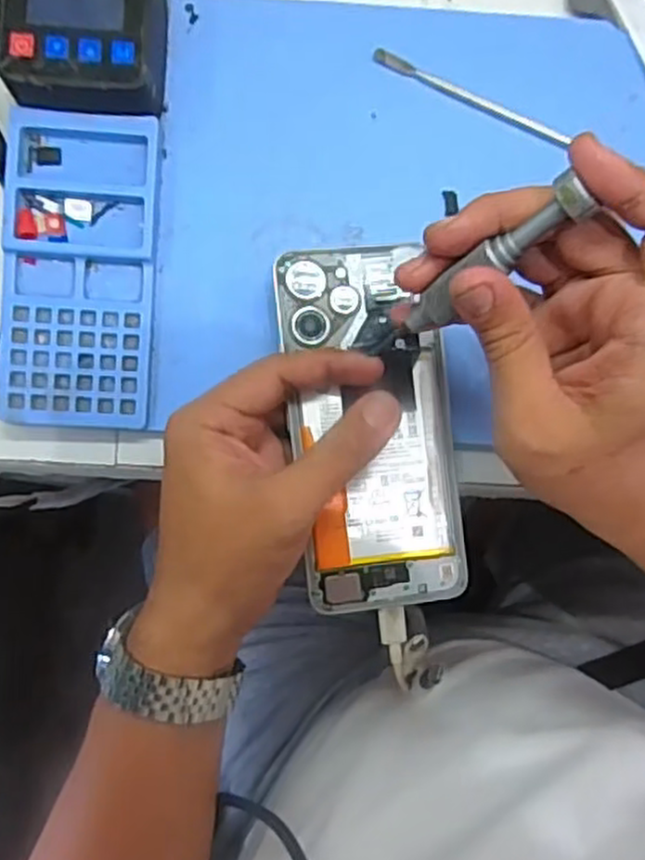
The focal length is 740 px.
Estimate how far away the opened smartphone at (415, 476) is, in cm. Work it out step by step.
Edges: (349, 248), (389, 607)
Real size parallel to the image plane ~ 16.8 cm
Apparent size = sqrt((389 - 349)**2 + (607 - 248)**2) = 361 px
Distance from the camera = focal length * real size / apparent size = 740 * 16.8 / 361 = 34.4 cm
